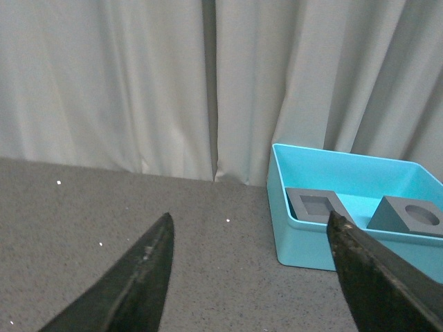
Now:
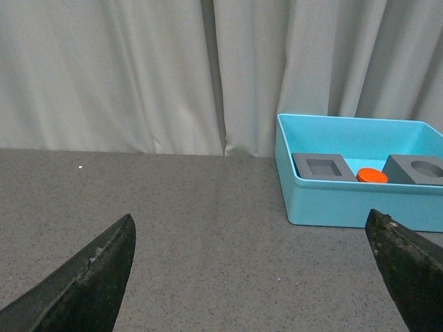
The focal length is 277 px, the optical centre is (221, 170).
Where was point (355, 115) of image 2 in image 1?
[351, 150]
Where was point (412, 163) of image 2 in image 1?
[406, 207]
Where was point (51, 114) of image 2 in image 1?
[33, 123]
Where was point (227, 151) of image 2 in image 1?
[217, 176]
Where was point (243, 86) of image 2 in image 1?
[239, 113]
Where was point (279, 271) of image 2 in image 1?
[265, 320]
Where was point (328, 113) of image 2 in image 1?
[324, 146]
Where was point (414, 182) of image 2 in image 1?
[408, 229]
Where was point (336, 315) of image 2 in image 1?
out of view
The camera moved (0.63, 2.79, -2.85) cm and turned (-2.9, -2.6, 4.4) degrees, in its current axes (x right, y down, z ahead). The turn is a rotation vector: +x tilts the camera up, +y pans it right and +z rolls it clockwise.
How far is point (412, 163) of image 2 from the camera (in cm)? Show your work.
Match in image 1: (406, 207)
Lens distortion: small
With the camera's turn undone = (406, 207) rotated by (2.9, 2.6, -4.4) degrees = (426, 179)
Parallax in y = 179 - 163 = 16 px
Pixels from centre = 179 - 170 = 9 px
Depth = (focal length · move down - pixels from centre · move ahead) / parallax = (277 · 2.79 - 9 · (-2.85)) / 16 = (772.83 - (-25.65)) / 16 = 798.48 / 16 = 49.9 cm
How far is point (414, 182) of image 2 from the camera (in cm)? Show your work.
Match in image 1: (408, 229)
Lens distortion: small
With the camera's turn undone = (408, 229) rotated by (2.9, 2.6, -4.4) degrees = (429, 201)
Parallax in y = 201 - 182 = 19 px
Pixels from centre = 201 - 170 = 31 px
Depth = (focal length · move down - pixels from centre · move ahead) / parallax = (277 · 2.79 - 31 · (-2.85)) / 19 = (772.83 - (-88.35)) / 19 = 861.18 / 19 = 45.3 cm
